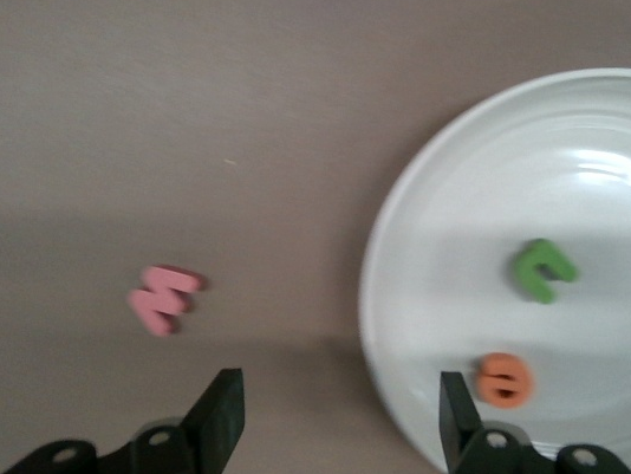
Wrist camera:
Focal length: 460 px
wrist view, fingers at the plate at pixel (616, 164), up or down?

up

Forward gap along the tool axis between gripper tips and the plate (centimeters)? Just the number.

4.8

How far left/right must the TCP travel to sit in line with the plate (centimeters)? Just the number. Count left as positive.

-11.9

